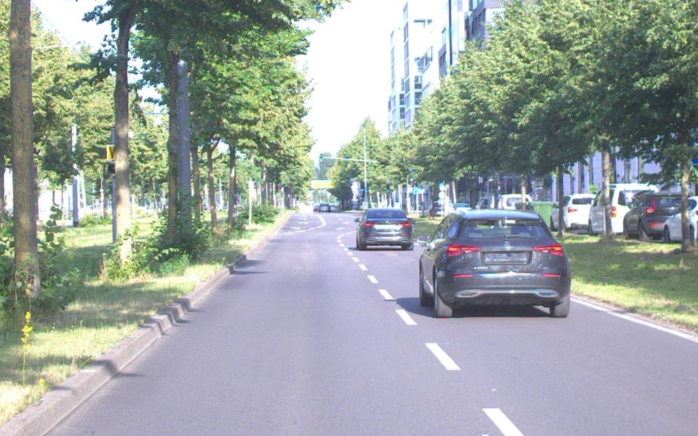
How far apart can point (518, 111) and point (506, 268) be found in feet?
121

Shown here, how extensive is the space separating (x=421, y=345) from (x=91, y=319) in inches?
148

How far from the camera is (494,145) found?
69914 millimetres

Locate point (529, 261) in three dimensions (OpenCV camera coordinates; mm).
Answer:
(2234, 542, 20985)

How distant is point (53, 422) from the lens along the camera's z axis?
1082 cm

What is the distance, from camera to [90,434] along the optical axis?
11076 millimetres

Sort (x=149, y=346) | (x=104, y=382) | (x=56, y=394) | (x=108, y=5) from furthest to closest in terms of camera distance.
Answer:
1. (x=108, y=5)
2. (x=149, y=346)
3. (x=104, y=382)
4. (x=56, y=394)

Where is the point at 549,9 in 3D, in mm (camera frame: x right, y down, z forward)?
(6911, -7152, 58316)

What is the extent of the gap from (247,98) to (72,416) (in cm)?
3727

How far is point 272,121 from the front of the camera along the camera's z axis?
59.8 m

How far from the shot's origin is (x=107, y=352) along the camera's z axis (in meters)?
15.1

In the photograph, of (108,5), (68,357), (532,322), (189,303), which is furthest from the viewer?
(108,5)

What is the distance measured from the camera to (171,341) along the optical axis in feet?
61.2

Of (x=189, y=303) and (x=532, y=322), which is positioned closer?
(x=532, y=322)

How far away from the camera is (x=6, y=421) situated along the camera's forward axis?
10299 millimetres

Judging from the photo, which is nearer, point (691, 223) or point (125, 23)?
point (125, 23)

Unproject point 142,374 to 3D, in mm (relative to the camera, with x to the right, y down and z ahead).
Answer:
(-1840, 1390, 14963)

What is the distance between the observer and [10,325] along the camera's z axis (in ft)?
60.6

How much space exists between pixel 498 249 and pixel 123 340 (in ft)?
21.1

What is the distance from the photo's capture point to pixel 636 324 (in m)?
21.1

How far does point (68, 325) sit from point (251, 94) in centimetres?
3044

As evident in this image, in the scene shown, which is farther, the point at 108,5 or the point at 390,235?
the point at 390,235

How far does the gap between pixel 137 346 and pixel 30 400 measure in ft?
15.3
